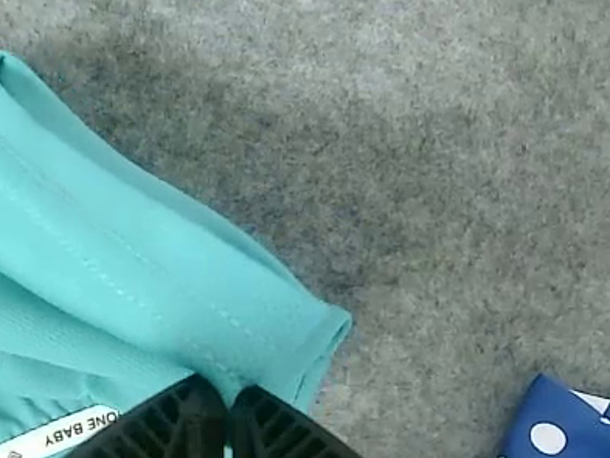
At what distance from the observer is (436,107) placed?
0.240 meters

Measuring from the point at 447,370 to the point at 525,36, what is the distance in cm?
11.6

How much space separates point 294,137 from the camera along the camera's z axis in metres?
0.232

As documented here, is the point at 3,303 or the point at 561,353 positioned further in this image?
the point at 561,353

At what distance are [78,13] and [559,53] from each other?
0.159 metres

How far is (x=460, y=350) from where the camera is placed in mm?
245

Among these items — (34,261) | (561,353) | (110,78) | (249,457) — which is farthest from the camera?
(561,353)

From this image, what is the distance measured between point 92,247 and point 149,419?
0.143 feet

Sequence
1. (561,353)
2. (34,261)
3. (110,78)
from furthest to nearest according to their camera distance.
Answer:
(561,353), (110,78), (34,261)

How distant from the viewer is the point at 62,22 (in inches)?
8.54

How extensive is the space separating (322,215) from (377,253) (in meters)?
0.023

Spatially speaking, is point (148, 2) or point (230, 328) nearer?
point (230, 328)

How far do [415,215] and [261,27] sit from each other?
0.079 m

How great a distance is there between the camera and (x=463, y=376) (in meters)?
0.245

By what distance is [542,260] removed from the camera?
25.0cm

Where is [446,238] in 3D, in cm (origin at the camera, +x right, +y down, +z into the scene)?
(4.8, 0.3, 24.3)

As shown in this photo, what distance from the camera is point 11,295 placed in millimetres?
148

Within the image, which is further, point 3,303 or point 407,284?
point 407,284

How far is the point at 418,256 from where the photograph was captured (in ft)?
0.790

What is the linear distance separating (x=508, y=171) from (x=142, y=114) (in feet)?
0.409

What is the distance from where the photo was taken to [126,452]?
10.6cm

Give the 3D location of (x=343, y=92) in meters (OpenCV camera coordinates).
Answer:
(0.013, -0.045, 0.234)

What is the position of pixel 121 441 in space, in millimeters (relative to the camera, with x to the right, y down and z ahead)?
(-29, 34, 107)
